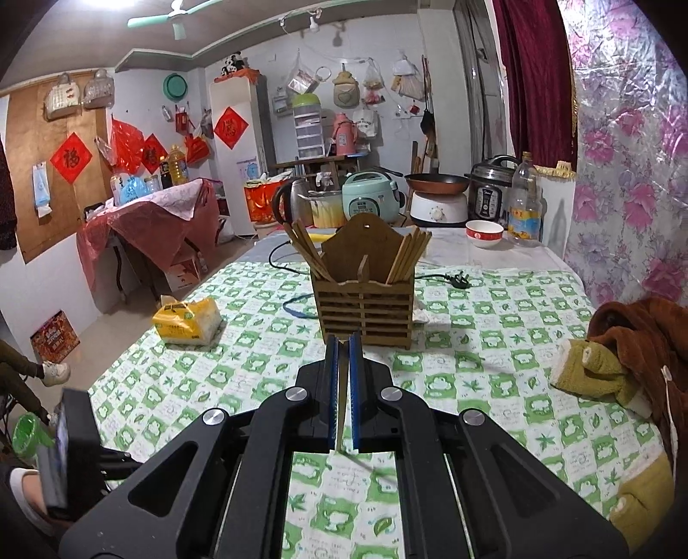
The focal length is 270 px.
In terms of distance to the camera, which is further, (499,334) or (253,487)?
(499,334)

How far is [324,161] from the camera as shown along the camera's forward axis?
2.114 meters

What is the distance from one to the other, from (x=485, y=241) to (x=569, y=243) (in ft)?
0.925

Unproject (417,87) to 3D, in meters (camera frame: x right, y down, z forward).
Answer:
(0.649, -1.676, 1.872)

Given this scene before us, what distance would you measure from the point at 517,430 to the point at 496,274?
0.406m

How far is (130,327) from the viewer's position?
138.6 centimetres

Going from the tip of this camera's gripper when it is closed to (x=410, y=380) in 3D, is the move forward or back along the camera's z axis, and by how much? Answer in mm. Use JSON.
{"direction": "forward", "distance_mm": 208}

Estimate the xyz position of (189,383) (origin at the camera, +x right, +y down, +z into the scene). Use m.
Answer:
(-0.254, 0.177, 0.353)

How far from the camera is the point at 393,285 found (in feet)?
1.151

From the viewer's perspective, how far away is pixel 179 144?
229.9 centimetres

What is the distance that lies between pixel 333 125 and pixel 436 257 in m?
1.914

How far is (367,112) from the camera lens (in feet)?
6.834

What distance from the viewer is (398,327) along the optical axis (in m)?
0.383

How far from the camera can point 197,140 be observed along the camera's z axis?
2.371 m

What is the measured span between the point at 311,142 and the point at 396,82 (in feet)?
3.213

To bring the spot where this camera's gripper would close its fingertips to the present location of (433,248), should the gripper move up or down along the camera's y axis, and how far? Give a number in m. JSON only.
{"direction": "up", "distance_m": 0.113}

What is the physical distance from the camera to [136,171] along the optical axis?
179.9 centimetres

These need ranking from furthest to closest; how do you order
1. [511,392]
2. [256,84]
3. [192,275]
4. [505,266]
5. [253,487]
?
[256,84] > [192,275] > [505,266] > [511,392] > [253,487]

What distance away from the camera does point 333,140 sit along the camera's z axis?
2.067 metres

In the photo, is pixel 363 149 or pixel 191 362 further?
pixel 363 149

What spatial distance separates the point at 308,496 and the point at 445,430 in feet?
0.783

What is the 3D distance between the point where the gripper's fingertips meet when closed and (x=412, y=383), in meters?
0.248

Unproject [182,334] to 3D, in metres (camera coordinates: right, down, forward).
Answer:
(-0.304, 0.112, 0.421)

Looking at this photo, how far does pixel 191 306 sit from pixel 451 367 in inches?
17.89

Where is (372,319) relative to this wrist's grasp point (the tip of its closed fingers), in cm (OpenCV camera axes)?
(4.0, 2.8, 25.6)

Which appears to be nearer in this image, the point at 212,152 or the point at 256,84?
the point at 256,84

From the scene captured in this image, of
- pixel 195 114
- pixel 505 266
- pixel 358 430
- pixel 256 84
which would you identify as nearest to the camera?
pixel 358 430
